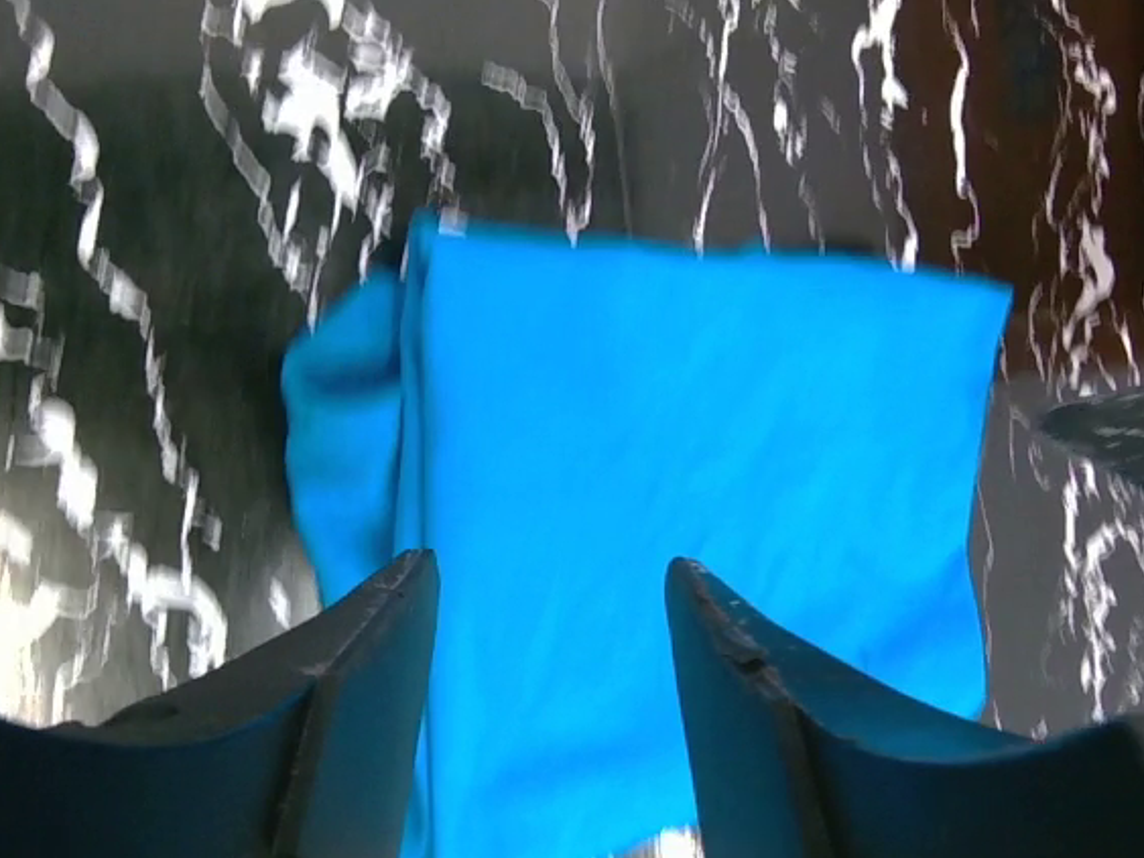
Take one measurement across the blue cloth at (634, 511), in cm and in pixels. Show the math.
Real span ≈ 19.3 cm
Opposite edges: (613, 855), (651, 246)
Apparent span = √((651 − 613)² + (855 − 246)²) = 610 px
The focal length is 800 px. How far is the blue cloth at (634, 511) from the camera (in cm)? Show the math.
Depth = focal length × real span ÷ apparent span = 800 × 19.3 ÷ 610 = 25.3 cm
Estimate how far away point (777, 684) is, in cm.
8.6
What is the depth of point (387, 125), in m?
0.227
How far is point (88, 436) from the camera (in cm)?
20.5
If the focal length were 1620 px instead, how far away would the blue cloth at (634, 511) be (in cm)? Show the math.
Depth = focal length × real span ÷ apparent span = 1620 × 19.3 ÷ 610 = 51.3 cm
